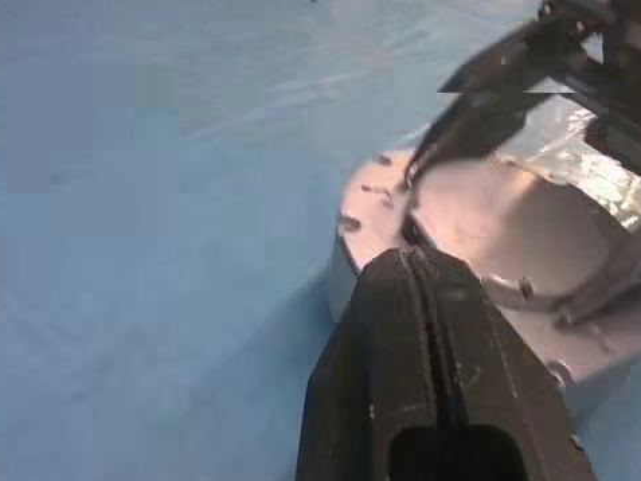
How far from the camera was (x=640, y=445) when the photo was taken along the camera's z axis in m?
0.150

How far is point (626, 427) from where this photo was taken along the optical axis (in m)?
0.154

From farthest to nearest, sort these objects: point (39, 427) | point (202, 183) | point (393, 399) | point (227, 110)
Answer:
point (227, 110) > point (202, 183) > point (39, 427) > point (393, 399)

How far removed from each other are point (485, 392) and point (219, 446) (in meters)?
0.091

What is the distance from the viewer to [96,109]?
0.819ft

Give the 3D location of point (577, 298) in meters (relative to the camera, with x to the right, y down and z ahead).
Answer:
(0.063, 0.015, 0.125)

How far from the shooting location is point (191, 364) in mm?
150

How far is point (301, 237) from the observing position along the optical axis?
0.196m

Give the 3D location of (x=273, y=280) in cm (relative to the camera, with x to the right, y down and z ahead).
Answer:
(-1.5, 1.3, 17.8)

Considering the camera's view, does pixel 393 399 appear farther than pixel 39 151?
No

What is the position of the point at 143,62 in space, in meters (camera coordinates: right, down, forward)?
(-0.100, -0.101, 0.297)

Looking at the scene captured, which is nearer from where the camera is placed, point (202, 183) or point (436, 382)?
point (436, 382)

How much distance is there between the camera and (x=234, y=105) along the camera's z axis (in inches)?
10.68

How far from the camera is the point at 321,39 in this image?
368mm

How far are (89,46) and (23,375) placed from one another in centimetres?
22.8

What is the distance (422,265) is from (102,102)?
0.221 metres

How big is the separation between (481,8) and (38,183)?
1.539ft

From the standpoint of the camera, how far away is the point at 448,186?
0.154 m

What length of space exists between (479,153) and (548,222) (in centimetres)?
3.3

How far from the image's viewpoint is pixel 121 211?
0.638 ft

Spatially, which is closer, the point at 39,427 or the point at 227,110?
the point at 39,427

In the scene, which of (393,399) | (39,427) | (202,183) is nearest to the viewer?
(393,399)
